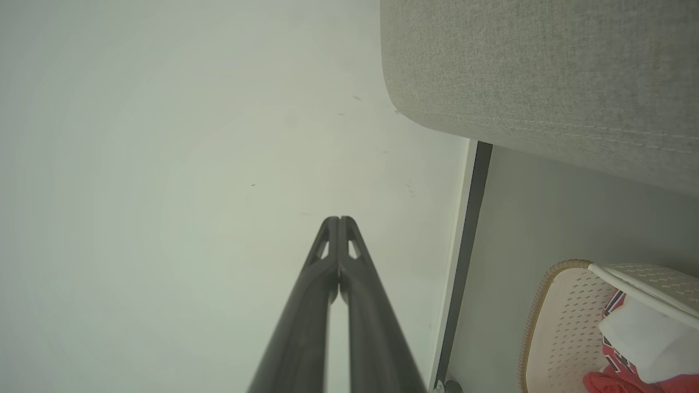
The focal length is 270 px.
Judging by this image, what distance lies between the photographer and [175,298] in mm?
728

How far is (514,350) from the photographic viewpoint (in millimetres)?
637

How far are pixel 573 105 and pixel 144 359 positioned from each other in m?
1.148

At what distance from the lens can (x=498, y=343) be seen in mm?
697

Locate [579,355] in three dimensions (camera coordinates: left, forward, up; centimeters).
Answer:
(-39.3, 43.2, -23.4)

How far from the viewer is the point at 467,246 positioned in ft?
2.541

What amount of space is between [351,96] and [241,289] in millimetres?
587

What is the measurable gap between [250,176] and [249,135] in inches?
3.63

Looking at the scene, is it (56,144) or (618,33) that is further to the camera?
(56,144)

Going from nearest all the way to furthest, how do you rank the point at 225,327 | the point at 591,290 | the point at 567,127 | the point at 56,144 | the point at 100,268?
the point at 567,127 < the point at 591,290 < the point at 56,144 < the point at 100,268 < the point at 225,327

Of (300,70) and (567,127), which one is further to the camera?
(300,70)

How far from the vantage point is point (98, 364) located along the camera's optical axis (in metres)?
0.798

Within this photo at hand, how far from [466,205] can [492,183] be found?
3.31 inches

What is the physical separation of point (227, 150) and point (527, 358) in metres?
0.709

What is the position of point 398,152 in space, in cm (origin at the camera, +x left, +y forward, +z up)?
(-11.8, 63.6, 16.2)

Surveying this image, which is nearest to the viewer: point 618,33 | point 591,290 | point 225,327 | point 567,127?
point 618,33

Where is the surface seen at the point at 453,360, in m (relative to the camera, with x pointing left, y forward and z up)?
(-0.371, 0.932, -0.505)

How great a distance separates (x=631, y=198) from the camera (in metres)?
0.375

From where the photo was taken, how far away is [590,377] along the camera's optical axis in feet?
1.401

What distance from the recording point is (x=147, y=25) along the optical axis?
46.7 cm

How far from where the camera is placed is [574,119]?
143mm

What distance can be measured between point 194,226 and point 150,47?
0.384 m
